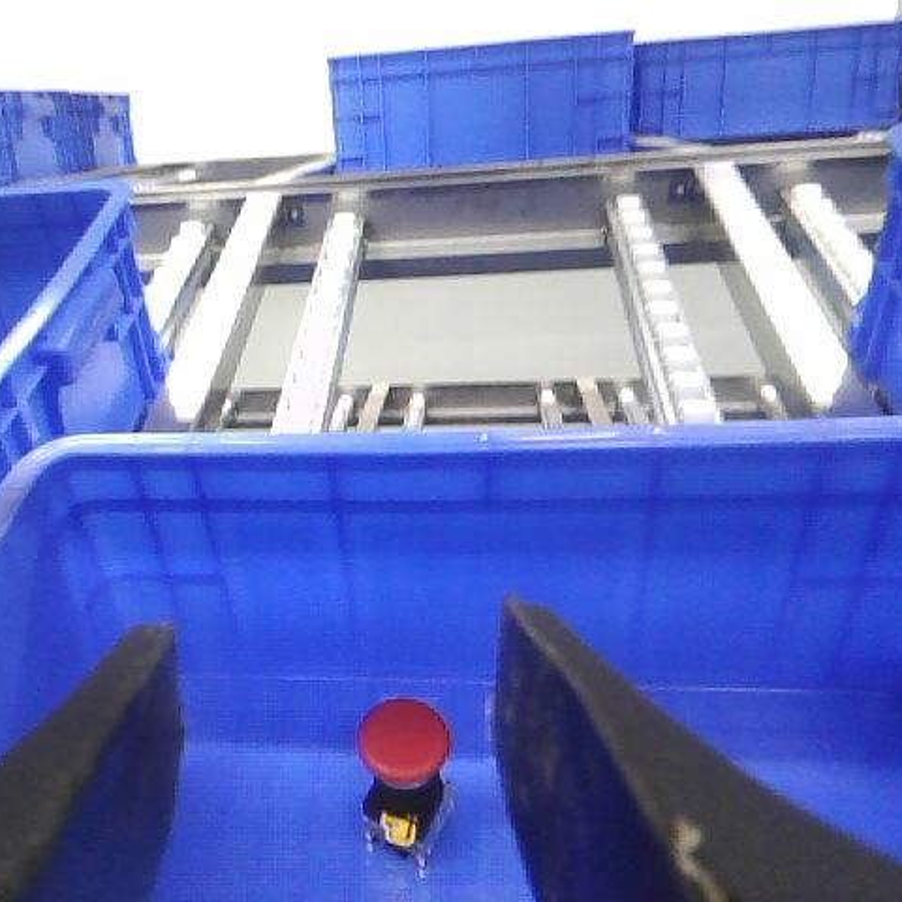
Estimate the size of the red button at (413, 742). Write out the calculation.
Real size ≈ 3.7 cm
Opposite edges: (359, 742), (450, 742)
Apparent size = 450 - 359 = 91 px
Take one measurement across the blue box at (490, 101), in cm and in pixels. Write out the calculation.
Real size ≈ 40.3 cm
Opposite edges: (333, 114), (630, 91)
Apparent size = √((630 - 333)² + (114 - 91)²) = 298 px
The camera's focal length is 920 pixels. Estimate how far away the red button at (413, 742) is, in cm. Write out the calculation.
Depth = focal length × real size / apparent size = 920 × 3.7 / 91 = 37.4 cm
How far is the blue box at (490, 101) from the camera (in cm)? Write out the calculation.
Depth = focal length × real size / apparent size = 920 × 40.3 / 298 = 124.4 cm
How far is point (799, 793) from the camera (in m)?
0.418
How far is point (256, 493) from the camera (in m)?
0.423
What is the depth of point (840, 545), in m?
0.401
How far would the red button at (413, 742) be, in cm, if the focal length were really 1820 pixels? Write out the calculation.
Depth = focal length × real size / apparent size = 1820 × 3.7 / 91 = 74.0 cm
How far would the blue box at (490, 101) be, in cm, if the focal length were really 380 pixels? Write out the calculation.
Depth = focal length × real size / apparent size = 380 × 40.3 / 298 = 51.4 cm
